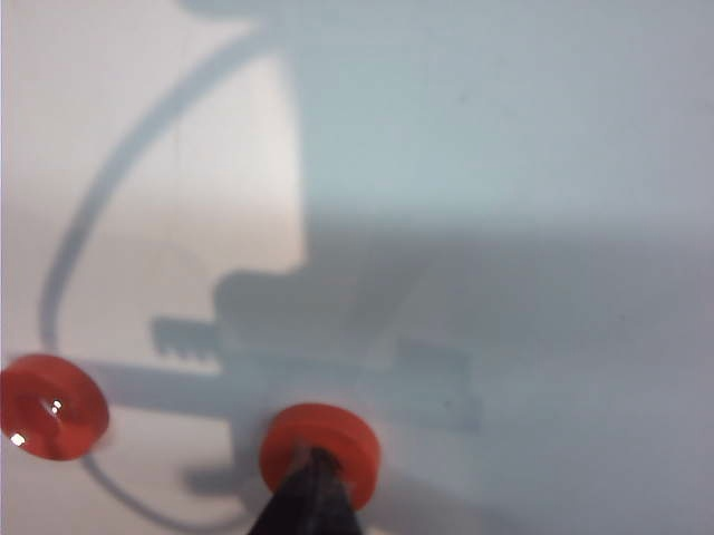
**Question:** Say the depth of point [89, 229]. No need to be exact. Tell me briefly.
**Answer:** Measured from the camera, point [89, 229] is 4 in away.

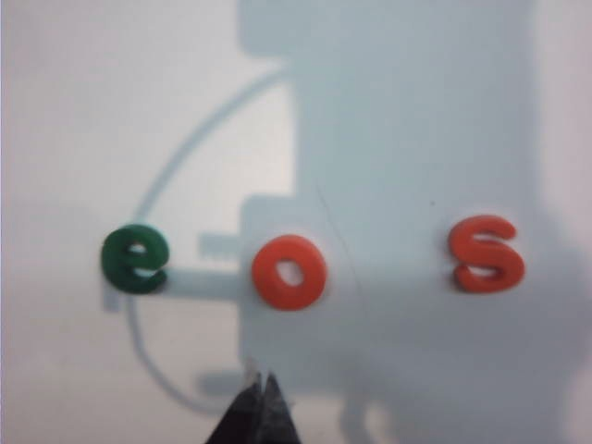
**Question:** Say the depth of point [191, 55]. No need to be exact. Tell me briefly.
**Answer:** Measured from the camera, point [191, 55] is 5 in away.

